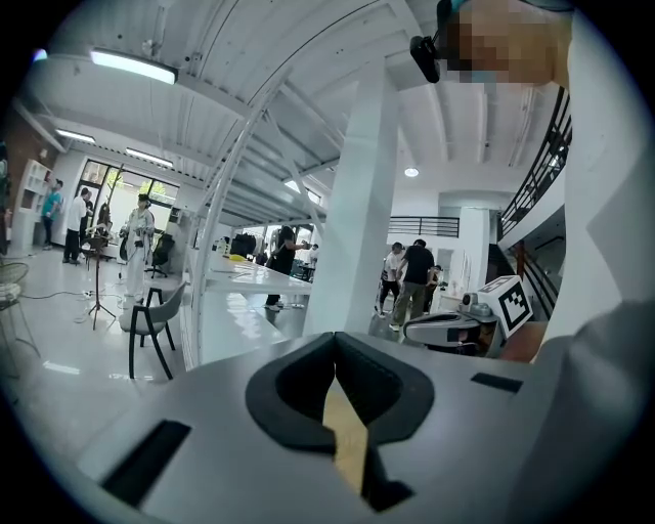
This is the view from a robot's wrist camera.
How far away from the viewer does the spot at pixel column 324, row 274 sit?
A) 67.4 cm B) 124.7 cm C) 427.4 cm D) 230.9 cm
A
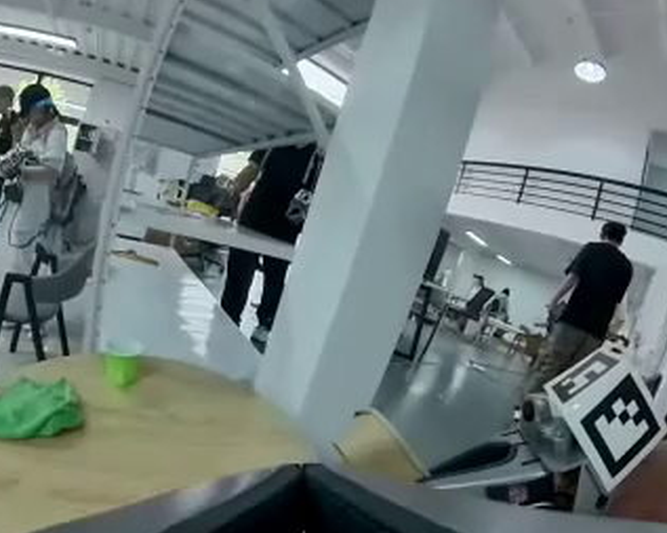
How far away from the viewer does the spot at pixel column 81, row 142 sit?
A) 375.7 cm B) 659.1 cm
A
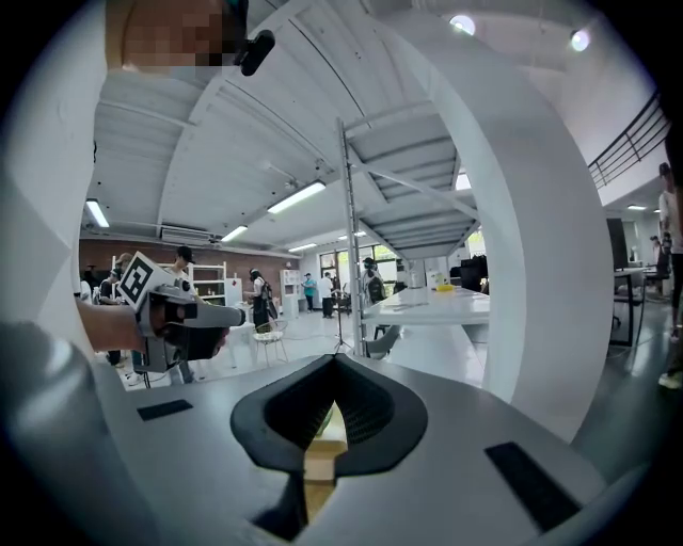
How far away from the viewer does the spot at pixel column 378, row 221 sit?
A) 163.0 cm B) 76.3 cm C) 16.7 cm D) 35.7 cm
B
